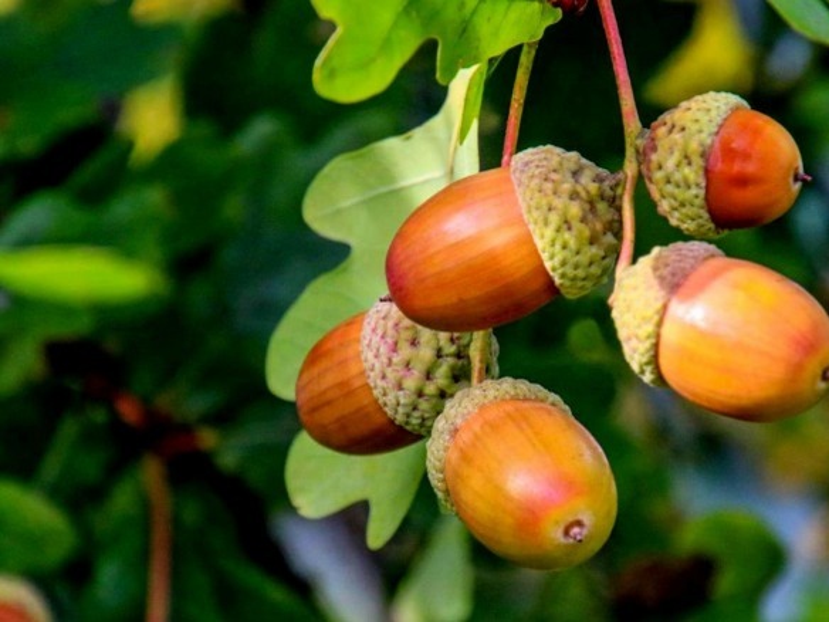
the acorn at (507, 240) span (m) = 0.03
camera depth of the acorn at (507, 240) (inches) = 10
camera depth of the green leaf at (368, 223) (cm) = 31
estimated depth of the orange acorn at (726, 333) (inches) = 10
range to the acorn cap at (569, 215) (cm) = 26
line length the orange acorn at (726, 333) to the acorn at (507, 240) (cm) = 3
